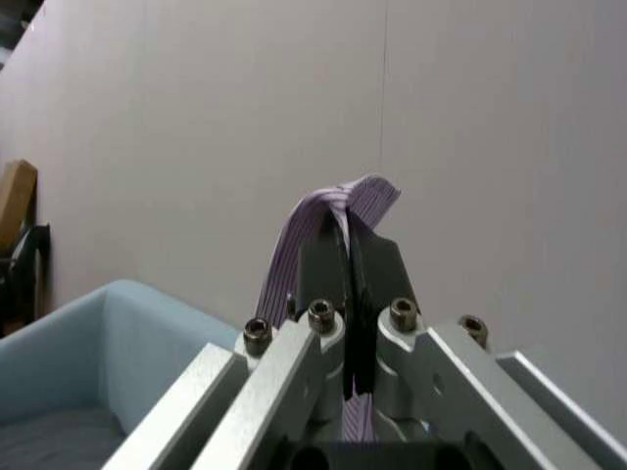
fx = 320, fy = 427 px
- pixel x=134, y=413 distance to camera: 1164 mm
